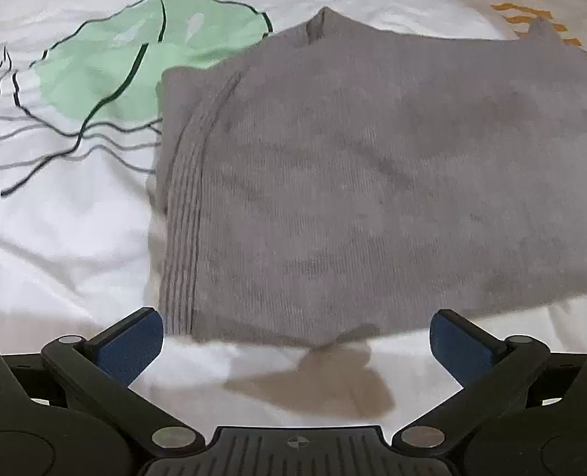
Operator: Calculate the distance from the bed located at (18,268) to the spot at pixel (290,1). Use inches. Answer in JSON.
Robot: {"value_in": 13.4}
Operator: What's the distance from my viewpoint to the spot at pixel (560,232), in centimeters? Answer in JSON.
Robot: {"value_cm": 19.5}
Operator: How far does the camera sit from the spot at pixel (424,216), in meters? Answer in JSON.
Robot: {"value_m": 0.200}
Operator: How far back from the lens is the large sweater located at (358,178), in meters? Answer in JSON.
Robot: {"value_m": 0.211}
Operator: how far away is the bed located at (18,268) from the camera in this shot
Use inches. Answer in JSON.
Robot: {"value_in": 7.5}
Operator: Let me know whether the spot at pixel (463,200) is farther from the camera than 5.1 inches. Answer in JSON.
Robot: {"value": true}
